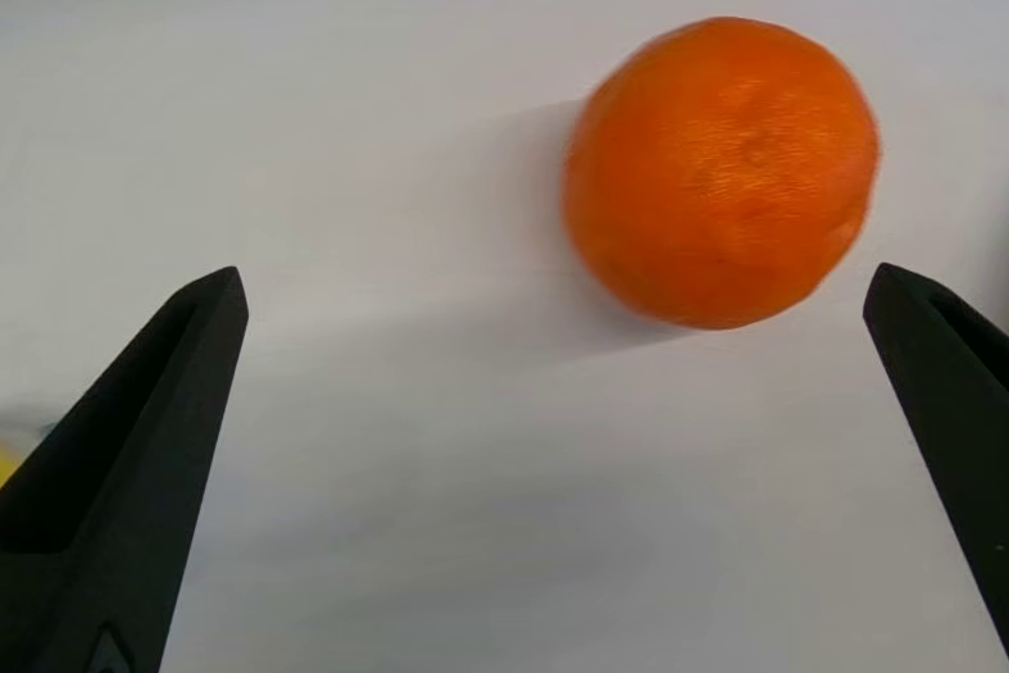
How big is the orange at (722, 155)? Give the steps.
Actual size ≈ 6.8 cm
Edge pixels: (685, 325), (752, 21)
Size in pixels = √((752 - 685)² + (325 - 21)²) = 311 px
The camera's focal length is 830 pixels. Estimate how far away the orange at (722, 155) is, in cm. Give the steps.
Distance from the camera = focal length × actual size / size in pixels = 830 × 6.8 / 311 = 18.1 cm
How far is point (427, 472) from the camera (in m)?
0.240
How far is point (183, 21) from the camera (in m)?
0.238
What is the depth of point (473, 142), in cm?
24.1
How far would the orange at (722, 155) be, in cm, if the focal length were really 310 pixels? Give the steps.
Distance from the camera = focal length × actual size / size in pixels = 310 × 6.8 / 311 = 6.8 cm
